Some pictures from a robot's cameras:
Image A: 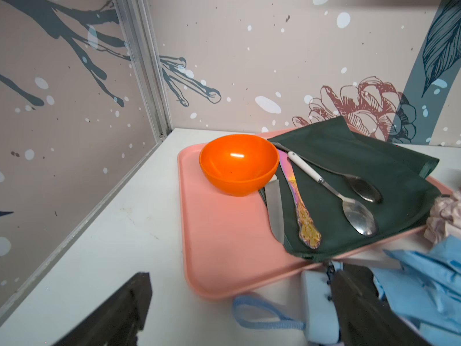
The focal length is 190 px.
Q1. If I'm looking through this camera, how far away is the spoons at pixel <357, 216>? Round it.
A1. ~24 cm

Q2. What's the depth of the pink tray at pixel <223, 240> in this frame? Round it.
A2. ~24 cm

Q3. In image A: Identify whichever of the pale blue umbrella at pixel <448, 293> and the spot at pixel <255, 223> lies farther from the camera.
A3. the spot at pixel <255, 223>

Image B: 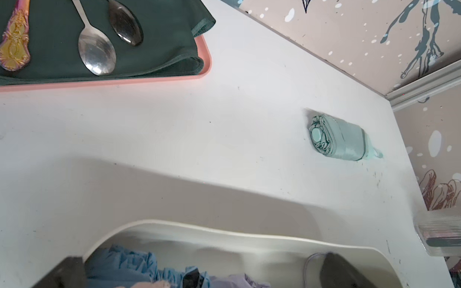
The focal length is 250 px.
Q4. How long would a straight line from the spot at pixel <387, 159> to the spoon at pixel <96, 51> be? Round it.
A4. ~62 cm

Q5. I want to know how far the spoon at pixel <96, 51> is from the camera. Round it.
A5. ~25 cm

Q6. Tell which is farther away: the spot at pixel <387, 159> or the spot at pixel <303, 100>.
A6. the spot at pixel <387, 159>

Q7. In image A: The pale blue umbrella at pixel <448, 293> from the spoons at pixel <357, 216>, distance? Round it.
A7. ~11 cm

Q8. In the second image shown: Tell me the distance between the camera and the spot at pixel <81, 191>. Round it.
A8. ~21 cm

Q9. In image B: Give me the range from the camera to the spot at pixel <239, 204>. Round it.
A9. ~32 cm

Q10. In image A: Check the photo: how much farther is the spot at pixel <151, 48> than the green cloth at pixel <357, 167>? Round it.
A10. ~12 cm

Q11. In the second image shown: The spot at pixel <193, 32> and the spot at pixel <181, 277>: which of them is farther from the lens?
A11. the spot at pixel <193, 32>

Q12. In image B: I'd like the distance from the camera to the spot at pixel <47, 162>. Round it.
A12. ~20 cm

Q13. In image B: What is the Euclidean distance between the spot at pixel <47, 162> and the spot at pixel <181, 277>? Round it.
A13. ~15 cm

